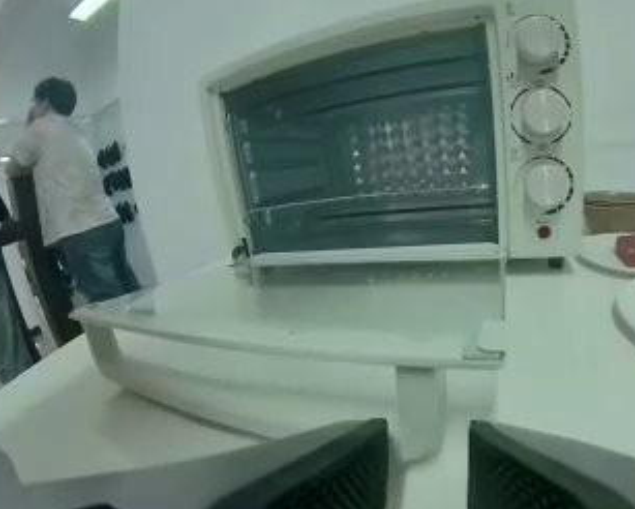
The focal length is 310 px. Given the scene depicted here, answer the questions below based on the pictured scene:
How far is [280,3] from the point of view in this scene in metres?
0.58

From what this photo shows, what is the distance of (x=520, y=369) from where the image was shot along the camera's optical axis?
142 mm

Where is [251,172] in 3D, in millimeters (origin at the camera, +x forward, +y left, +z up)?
(438, 92, 109)

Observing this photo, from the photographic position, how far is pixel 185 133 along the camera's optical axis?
0.78m

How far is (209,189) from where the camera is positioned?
30.90 inches

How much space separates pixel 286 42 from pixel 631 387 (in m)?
0.41

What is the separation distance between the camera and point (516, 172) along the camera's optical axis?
227mm

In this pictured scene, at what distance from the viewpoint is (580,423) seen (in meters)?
0.09

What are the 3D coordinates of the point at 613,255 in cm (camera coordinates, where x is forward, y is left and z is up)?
(23.1, -30.6, 0.3)

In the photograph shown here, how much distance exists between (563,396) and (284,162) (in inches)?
16.75

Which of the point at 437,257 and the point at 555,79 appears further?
the point at 437,257

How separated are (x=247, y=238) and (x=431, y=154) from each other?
262mm

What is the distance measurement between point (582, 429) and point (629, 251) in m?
0.23

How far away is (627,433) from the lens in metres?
0.08

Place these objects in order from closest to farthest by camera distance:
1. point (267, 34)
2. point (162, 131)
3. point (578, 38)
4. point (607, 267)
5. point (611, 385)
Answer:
point (611, 385)
point (578, 38)
point (607, 267)
point (267, 34)
point (162, 131)

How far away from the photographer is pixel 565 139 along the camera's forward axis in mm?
195

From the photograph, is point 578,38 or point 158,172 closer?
point 578,38

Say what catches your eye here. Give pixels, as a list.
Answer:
- oven (391,141)
